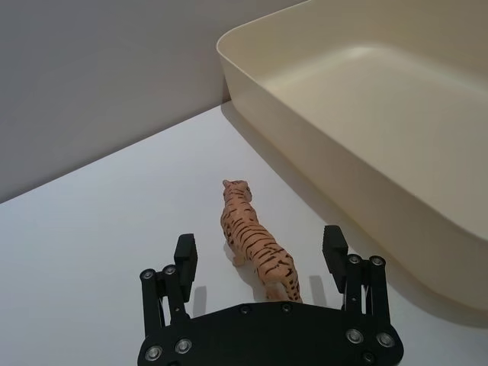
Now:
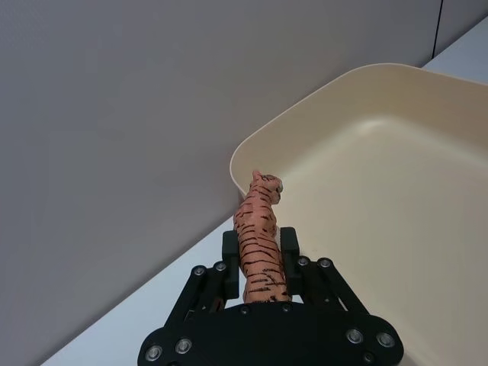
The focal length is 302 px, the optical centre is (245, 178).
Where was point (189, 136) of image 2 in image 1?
out of view
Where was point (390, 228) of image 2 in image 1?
[361, 122]
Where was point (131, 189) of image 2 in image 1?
[129, 34]
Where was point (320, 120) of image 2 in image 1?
[315, 31]
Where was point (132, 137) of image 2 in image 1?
out of view
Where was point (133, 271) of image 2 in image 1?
[119, 128]
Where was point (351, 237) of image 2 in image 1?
[324, 125]
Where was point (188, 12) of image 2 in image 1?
out of view
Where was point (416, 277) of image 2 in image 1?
[377, 154]
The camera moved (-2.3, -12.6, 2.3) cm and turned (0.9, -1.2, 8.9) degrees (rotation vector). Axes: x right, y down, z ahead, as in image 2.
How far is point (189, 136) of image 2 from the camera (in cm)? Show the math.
Match in image 1: out of view, so can't triangulate
Estimated depth: about 28.0 cm
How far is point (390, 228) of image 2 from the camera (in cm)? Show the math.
Match in image 1: (361, 122)
Lens distortion: small
With the camera's turn undone = (361, 122) rotated by (-0.9, 1.2, -8.9) degrees = (358, 109)
Parallax in y = 109 - 228 = -119 px
Pixels from centre = 109 - 178 = -69 px
Depth = (focal length * move down - pixels from centre * move ahead) / parallax = (302 * (-12.6) - (-69) * 2.3) / (-119) = (-3805.2 - (-158.7)) / (-119) = -3646.5 / (-119) = 30.6 cm
